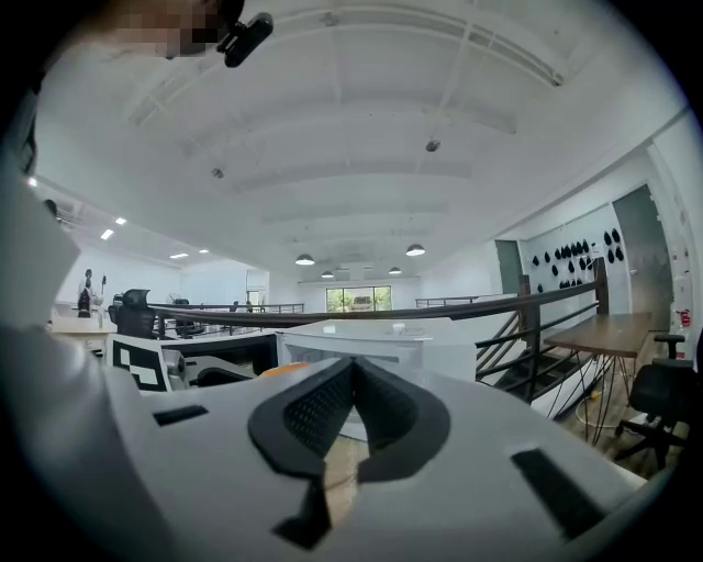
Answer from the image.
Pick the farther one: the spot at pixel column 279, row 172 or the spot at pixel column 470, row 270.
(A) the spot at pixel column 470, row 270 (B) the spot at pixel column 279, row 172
A
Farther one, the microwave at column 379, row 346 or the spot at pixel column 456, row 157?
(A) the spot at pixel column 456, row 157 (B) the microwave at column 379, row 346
A
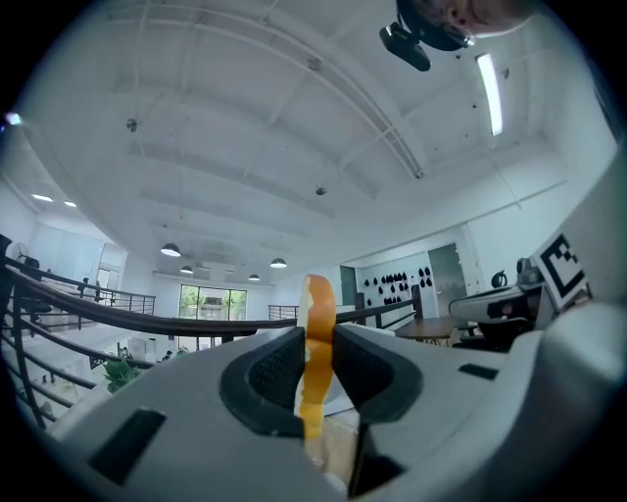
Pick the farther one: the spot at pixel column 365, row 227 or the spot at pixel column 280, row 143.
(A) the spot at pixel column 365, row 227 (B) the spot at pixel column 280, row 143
A
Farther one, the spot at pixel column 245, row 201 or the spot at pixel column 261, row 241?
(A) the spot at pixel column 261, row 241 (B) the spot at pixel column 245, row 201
A
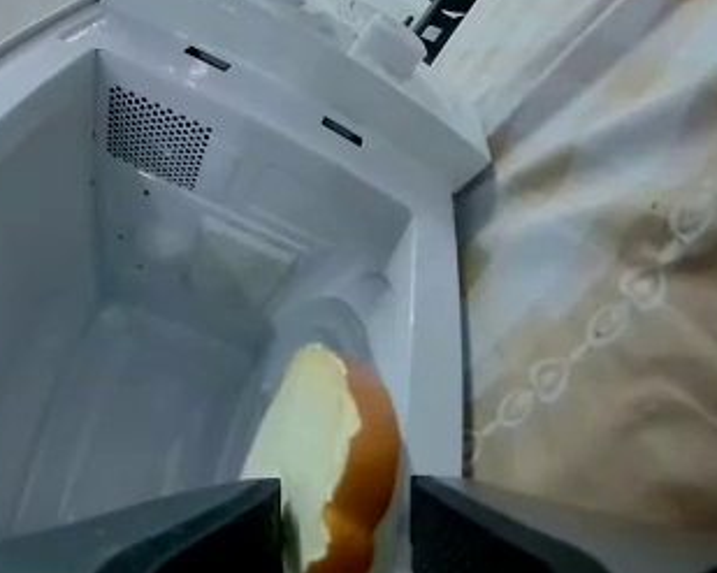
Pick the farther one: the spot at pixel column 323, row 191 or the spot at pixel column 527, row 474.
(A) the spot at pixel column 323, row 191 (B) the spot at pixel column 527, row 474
A
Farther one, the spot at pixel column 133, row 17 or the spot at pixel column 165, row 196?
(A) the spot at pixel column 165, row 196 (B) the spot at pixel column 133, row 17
A
